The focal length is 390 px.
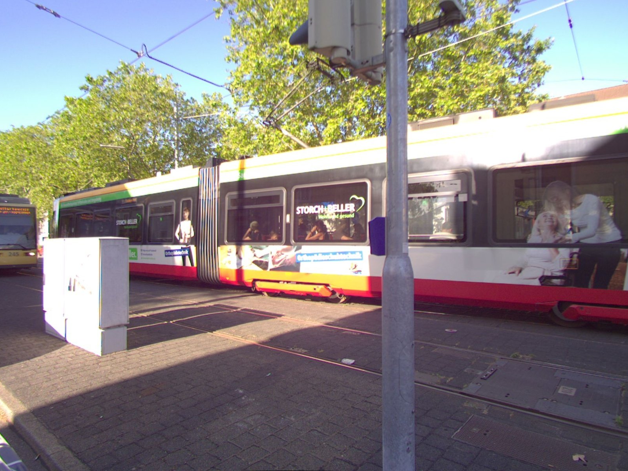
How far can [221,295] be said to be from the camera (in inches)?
375

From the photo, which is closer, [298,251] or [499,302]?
[499,302]

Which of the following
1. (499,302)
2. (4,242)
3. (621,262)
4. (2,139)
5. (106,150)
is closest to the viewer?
(621,262)

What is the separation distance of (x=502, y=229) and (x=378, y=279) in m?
2.25

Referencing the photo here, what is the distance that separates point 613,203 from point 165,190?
10.3m

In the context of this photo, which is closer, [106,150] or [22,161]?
[106,150]

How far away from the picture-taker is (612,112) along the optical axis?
573 cm

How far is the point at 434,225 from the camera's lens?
9.33 m

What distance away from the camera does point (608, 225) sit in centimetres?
564

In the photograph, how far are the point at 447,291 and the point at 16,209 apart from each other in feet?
58.4

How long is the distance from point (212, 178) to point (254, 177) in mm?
1473

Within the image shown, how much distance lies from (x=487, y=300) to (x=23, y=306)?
30.0 ft

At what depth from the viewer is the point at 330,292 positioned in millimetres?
7917

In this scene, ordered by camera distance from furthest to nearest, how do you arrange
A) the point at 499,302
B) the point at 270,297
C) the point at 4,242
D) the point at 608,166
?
the point at 4,242 > the point at 270,297 > the point at 608,166 > the point at 499,302

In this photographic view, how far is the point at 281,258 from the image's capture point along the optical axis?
28.1 feet

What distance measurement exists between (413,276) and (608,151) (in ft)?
10.8

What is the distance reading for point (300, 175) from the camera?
846 cm

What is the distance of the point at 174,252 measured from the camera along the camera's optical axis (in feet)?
35.8

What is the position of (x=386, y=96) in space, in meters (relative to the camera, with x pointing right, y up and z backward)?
(0.34, 0.64, -1.87)

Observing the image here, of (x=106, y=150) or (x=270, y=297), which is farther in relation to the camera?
(x=106, y=150)

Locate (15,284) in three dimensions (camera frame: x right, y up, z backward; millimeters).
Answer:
(-10050, -1615, -12640)

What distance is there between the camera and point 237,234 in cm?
943

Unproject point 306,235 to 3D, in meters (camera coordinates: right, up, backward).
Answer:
(-0.20, 0.00, -10.12)
